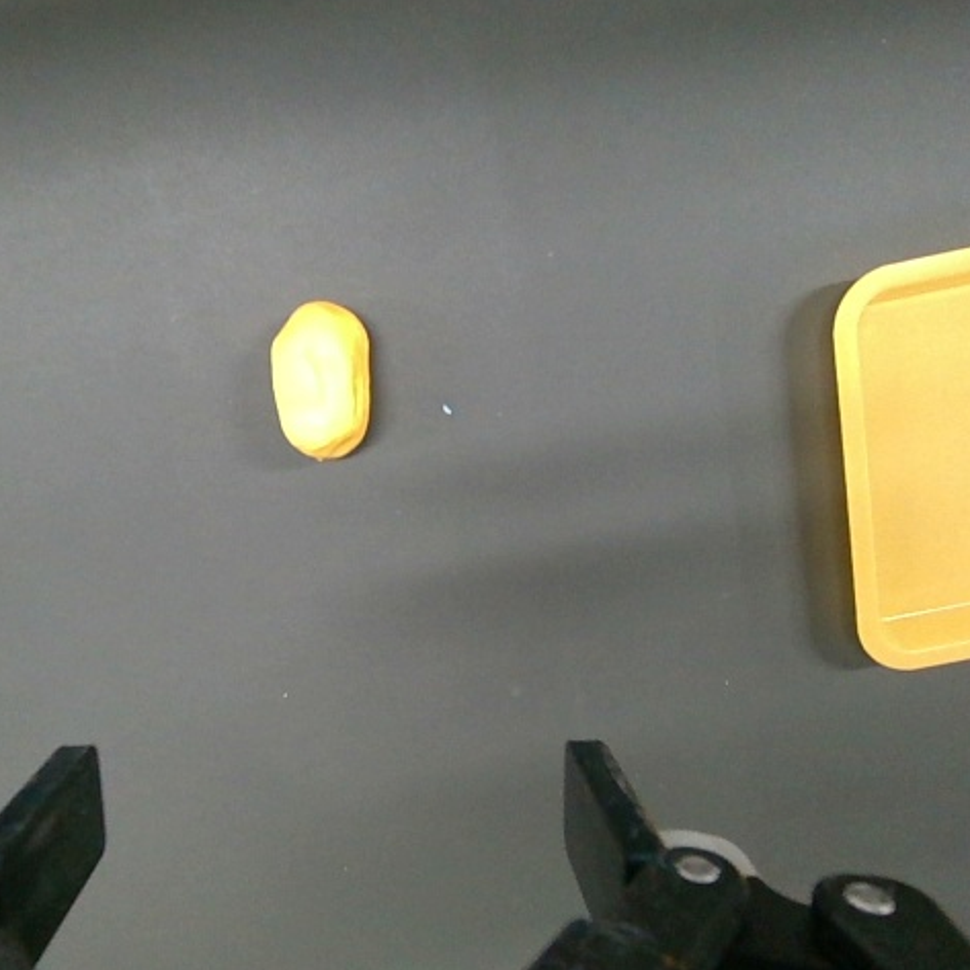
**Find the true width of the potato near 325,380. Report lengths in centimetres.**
~5.9 centimetres.

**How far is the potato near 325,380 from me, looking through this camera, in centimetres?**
~45.4 centimetres.

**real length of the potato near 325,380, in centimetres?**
~9.4 centimetres.

